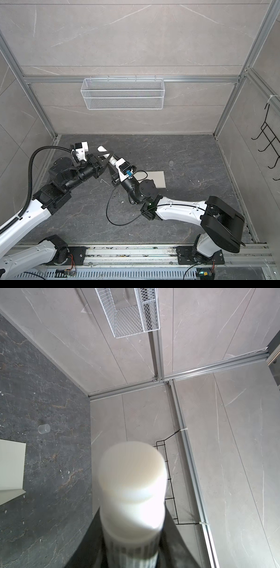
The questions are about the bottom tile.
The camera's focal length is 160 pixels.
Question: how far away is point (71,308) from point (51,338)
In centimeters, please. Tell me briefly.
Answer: Straight line: 13.6 centimetres.

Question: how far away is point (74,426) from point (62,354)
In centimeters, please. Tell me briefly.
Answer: Straight line: 27.9 centimetres.

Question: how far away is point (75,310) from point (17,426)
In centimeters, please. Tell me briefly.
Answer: Straight line: 36.3 centimetres.

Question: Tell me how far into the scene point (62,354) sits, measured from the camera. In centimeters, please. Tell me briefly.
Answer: Around 60.0 centimetres.

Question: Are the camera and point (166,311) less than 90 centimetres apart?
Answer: Yes.

